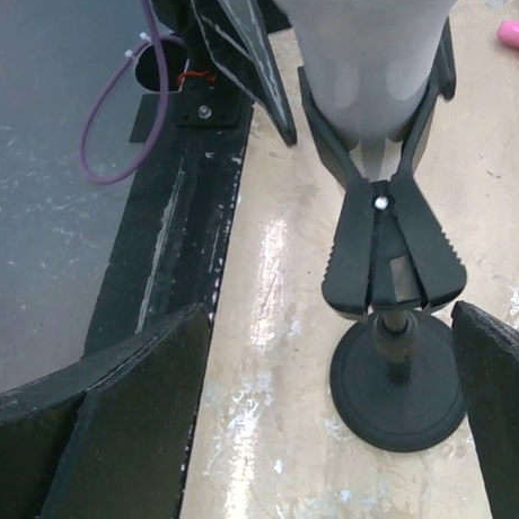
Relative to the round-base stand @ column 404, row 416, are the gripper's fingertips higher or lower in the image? higher
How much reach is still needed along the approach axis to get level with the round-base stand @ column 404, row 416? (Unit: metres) 0.077m
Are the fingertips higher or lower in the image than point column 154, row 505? higher
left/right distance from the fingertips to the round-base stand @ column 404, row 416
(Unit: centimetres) 5.5cm to the right
